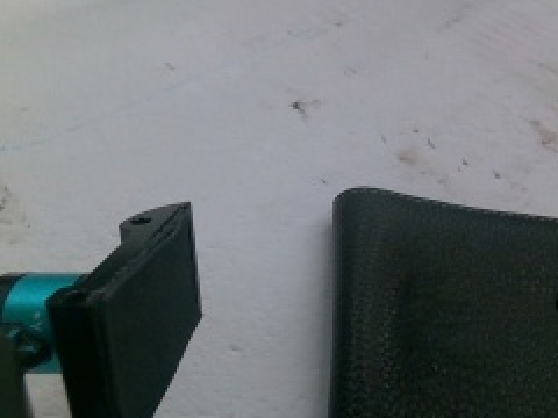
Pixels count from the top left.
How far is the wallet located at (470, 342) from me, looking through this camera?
Approximately 135 mm
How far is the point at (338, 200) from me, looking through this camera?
Approximately 181 mm
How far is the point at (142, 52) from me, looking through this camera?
Approximately 231 mm
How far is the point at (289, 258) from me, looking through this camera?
Approximately 166 mm
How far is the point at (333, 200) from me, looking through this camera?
Approximately 184 mm
